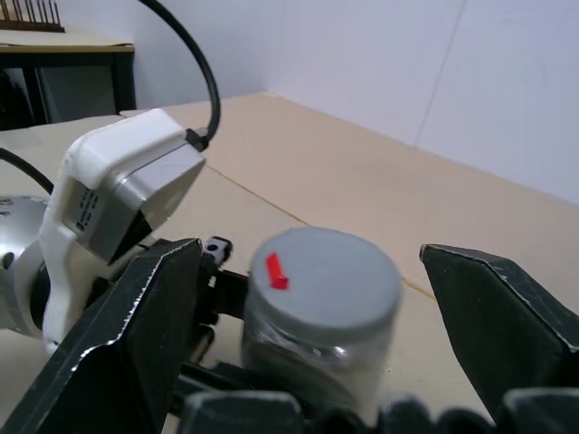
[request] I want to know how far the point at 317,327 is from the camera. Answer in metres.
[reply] 0.125 m.
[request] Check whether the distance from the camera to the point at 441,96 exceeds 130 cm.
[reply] No.
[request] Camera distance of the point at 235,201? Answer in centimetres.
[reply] 41.4 cm.
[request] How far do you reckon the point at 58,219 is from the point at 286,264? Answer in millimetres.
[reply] 84 mm.
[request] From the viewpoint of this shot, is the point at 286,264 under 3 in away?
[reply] No.
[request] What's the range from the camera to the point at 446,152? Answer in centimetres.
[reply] 64.9 cm.
